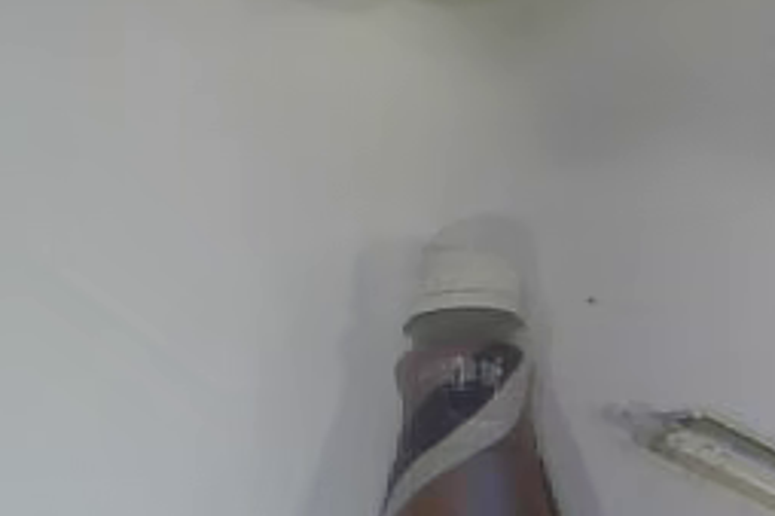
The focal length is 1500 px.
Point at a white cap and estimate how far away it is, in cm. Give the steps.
Location: (456, 276)
Endpoints: (422, 280), (517, 280)
Span in the image = 517 - 422 = 95 px
Actual span ~ 2.6 cm
Distance = focal length * actual span / span in the image = 1500 * 2.6 / 95 = 41.1 cm
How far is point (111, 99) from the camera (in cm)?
45.6
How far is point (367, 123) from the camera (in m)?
0.452
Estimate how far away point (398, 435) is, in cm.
41.0
